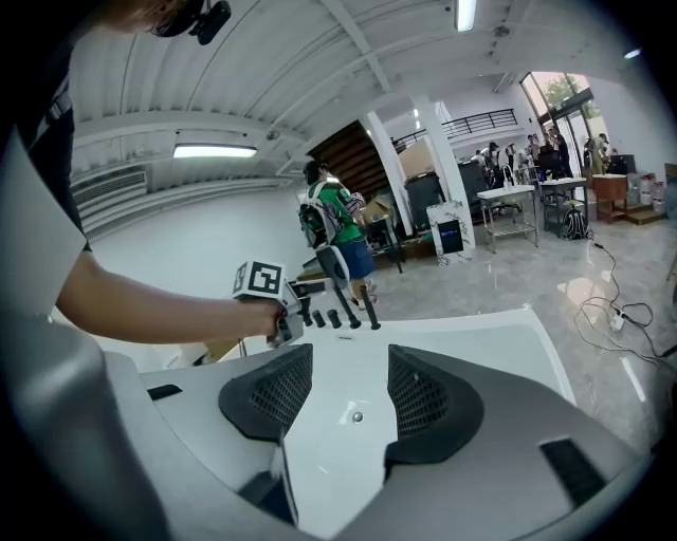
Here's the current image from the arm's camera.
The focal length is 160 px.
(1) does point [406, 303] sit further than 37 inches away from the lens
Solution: Yep
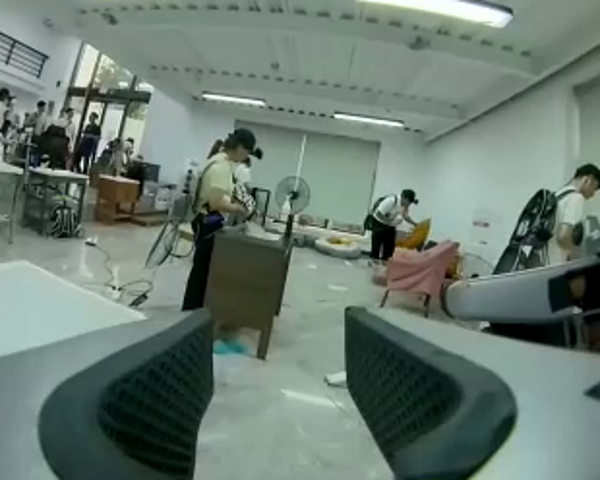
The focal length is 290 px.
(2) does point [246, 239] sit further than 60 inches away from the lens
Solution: Yep
